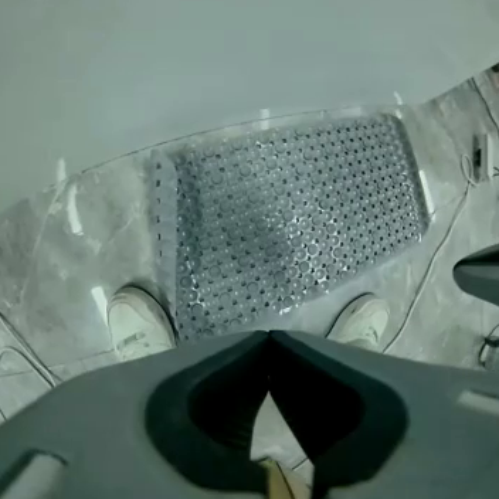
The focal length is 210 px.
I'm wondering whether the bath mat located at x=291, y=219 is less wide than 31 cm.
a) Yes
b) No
b
